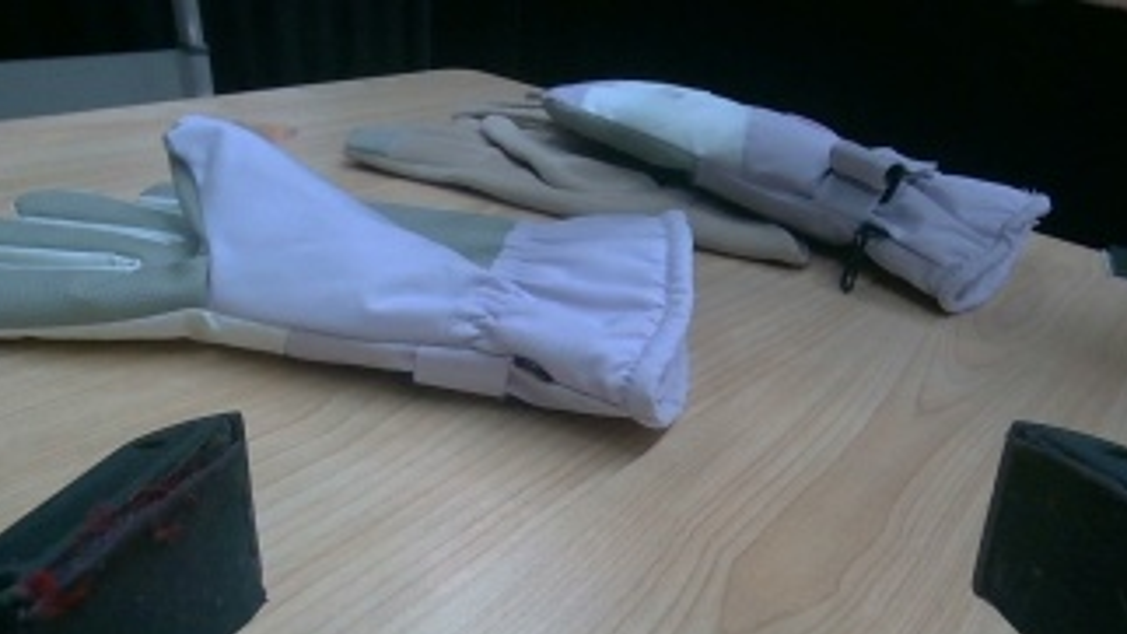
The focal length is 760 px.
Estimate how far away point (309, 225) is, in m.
0.229
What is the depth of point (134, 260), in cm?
23.6
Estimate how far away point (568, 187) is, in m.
0.383
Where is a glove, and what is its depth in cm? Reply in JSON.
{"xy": [281, 271], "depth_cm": 22.3}
